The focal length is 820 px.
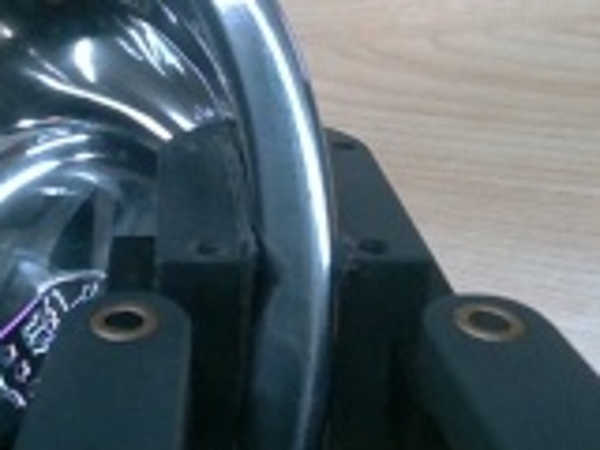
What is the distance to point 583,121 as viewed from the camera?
20.4cm

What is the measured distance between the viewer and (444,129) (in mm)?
221

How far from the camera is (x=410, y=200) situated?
0.705ft

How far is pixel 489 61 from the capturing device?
0.739 ft

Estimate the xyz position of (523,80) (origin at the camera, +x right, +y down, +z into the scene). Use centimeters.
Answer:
(5.7, -3.8, 21.7)

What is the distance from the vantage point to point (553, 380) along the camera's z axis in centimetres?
6.8

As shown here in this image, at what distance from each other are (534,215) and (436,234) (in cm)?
2.3

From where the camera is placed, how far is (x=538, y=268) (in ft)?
0.63

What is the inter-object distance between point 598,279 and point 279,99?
120 millimetres

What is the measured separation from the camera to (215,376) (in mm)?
78

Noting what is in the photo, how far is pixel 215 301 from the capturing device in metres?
0.08

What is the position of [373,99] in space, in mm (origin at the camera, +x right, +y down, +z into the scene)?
(20, -37, 238)

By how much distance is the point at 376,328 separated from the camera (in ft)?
0.26

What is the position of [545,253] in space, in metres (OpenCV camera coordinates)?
(0.054, 0.006, 0.192)

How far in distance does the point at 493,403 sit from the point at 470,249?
5.44 inches

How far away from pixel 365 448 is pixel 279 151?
0.03m
